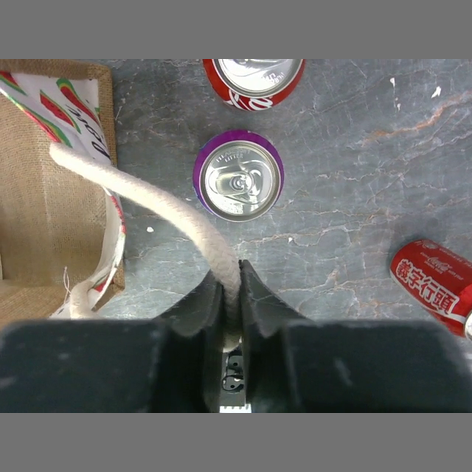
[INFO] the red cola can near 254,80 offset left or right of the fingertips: 1.3cm right
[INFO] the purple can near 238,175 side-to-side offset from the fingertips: 0.4cm right
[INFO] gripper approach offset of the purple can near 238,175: 6.9cm
